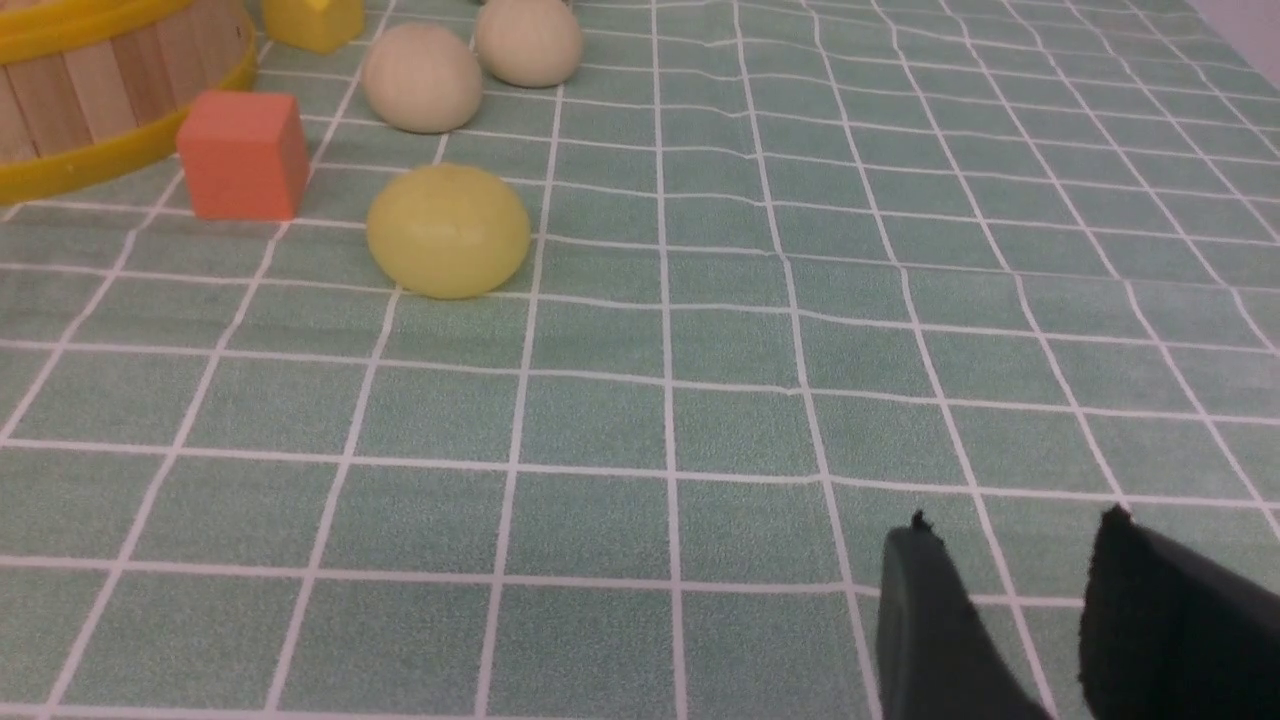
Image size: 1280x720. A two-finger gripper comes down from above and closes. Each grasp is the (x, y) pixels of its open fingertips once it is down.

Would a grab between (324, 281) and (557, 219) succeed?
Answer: Yes

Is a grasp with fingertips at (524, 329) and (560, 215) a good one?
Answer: No

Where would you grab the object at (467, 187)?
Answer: [[339, 249], [562, 263]]

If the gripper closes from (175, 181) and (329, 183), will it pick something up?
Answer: Yes

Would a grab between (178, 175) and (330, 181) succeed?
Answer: Yes

